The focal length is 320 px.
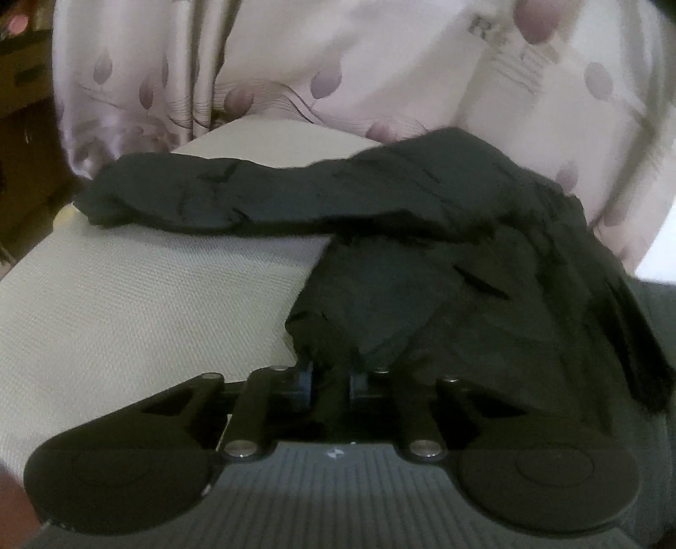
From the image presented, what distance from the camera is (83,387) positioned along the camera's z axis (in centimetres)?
10.9

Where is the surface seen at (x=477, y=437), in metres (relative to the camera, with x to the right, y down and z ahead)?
(0.033, 0.036, 0.061)

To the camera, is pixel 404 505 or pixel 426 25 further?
pixel 426 25

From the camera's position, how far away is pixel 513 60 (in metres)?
0.356

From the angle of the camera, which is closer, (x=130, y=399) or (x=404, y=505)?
(x=404, y=505)

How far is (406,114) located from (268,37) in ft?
0.897

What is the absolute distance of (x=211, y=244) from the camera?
209 millimetres

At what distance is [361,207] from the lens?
0.710 ft

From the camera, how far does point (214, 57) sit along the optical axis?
39.8 centimetres

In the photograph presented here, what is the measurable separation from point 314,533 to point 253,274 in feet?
0.559

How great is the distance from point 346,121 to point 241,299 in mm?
455

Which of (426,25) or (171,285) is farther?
(426,25)

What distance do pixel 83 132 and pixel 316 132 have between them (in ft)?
1.860

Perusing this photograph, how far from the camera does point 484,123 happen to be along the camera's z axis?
1.476 feet

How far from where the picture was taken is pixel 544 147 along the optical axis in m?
0.449

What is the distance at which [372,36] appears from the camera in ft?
1.341

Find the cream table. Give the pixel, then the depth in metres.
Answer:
[127, 304], 0.153 metres

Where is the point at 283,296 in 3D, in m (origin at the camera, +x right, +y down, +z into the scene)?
(-0.030, 0.009, 0.187)
